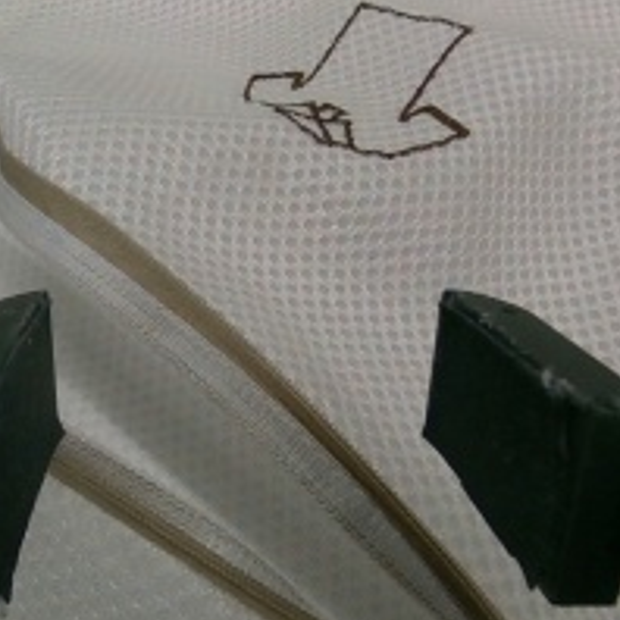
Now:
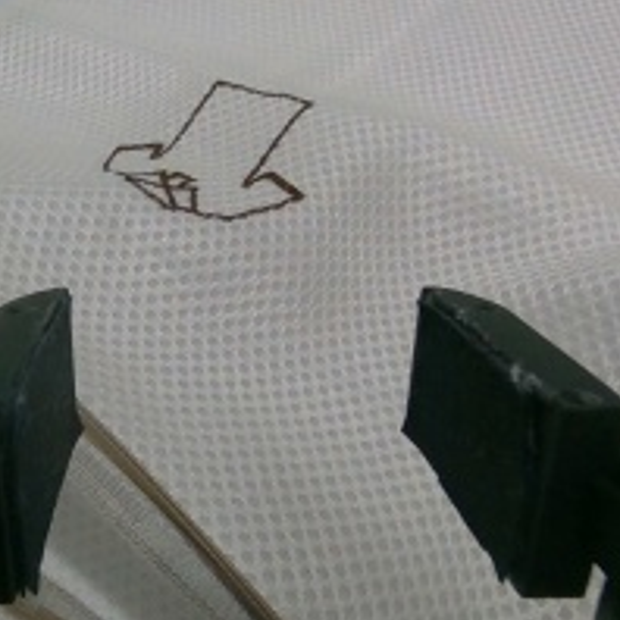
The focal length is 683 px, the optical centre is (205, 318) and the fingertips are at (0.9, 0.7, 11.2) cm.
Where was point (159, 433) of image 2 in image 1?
[330, 384]
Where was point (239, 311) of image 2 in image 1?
[399, 257]
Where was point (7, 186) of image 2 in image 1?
[156, 116]
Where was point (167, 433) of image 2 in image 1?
[338, 385]
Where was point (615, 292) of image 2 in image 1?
out of view
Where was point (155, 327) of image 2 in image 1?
[312, 271]
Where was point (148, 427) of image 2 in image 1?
[319, 377]
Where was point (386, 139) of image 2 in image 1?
[559, 70]
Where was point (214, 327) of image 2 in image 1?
[374, 273]
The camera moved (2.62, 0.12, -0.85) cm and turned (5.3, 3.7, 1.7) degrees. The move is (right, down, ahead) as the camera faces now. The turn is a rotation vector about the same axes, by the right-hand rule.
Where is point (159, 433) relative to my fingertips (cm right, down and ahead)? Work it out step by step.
Same point in image 1: (330, 384)
Lens distortion: small
With the camera's turn undone = (330, 384) rotated by (-5.3, -3.7, -1.7) degrees = (289, 444)
Shift in x = 289 − 159 = 130 px
Pixels from centre = 289 − 205 = 84 px
Depth = (focal length × move right − pixels from centre × move ahead) / shift = (683 × 2.62 − 84 × (-0.85)) / 130 = (1789.46 − (-71.4)) / 130 = 1860.86 / 130 = 14.3 cm
Right of the camera = (x − centre x) × depth / focal length = (159 − 205) × 14.3 / 683 = -1.0 cm
Down from the camera = (y − centre y) × depth / focal length = (433 − 318) × 14.3 / 683 = 2.4 cm
Offset = (right, down, depth) − fingertips = (-1.0, 2.4, 14.3) − (0.9, 0.7, 11.2) = (-1.9, 1.7, 3.1) cm
Between the fingers? no
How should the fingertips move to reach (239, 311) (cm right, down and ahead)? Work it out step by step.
Same point in image 1: (399, 257)
Lens distortion: small
With the camera's turn undone = (399, 257) rotated by (-5.3, -3.7, -1.7) degrees = (350, 316)
Shift in x = 350 − 239 = 111 px
Pixels from centre = 350 − 205 = 145 px
Depth = (focal length × move right − pixels from centre × move ahead) / shift = (683 × 2.62 − 145 × (-0.85)) / 111 = (1789.46 − (-123.25)) / 111 = 1912.71 / 111 = 17.2 cm
Right of the camera = (x − centre x) × depth / focal length = (239 − 205) × 17.2 / 683 = 0.9 cm
Down from the camera = (y − centre y) × depth / focal length = (311 − 318) × 17.2 / 683 = -0.2 cm
Offset = (right, down, depth) − fingertips = (0.9, -0.2, 17.2) − (0.9, 0.7, 11.2) = (0.0, -0.9, 6.0) cm
Between the fingers? no
